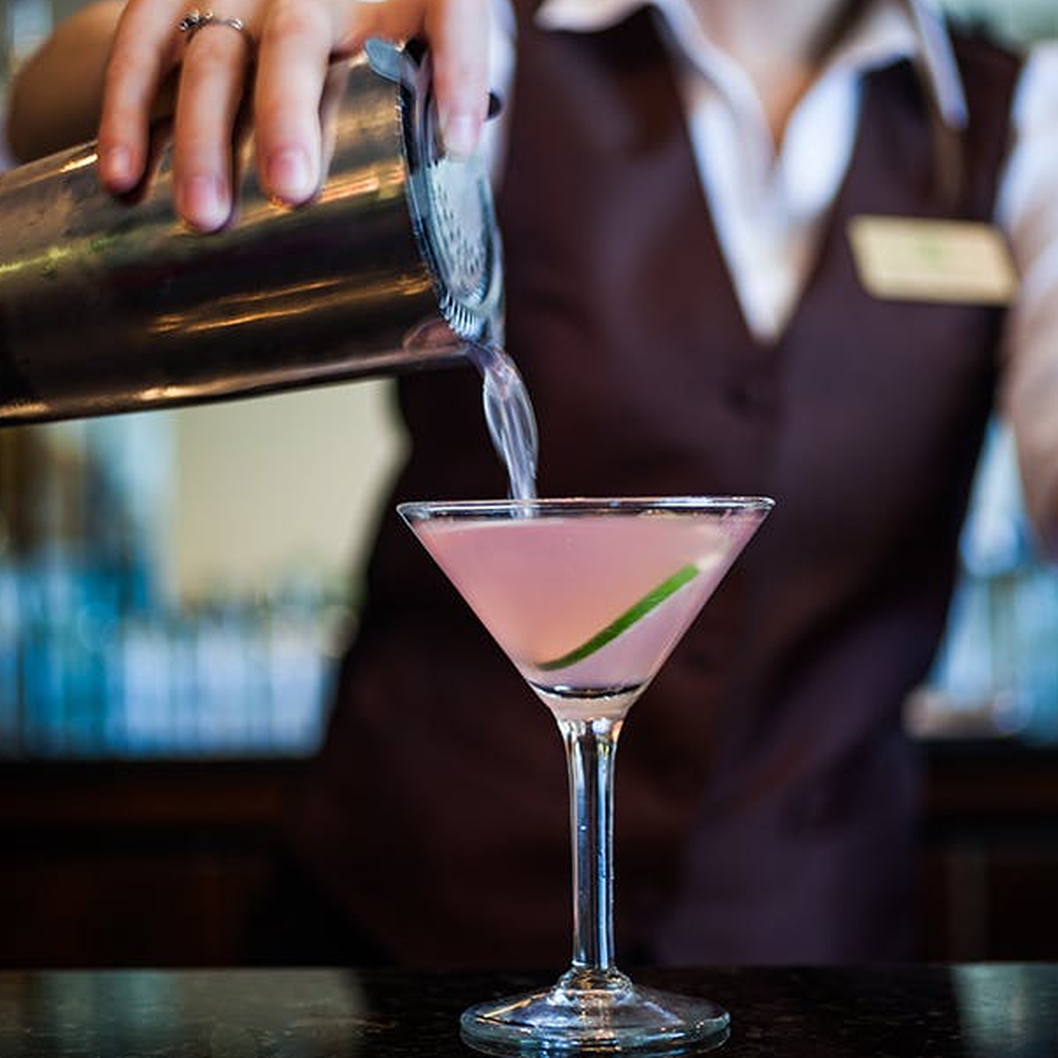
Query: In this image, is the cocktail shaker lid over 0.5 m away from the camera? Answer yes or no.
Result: yes
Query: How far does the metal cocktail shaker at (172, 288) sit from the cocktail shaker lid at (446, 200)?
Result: about 0.084 m
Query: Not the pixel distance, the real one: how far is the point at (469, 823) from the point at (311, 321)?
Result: about 0.386 m
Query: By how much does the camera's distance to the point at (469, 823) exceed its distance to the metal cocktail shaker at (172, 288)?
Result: about 0.349 m
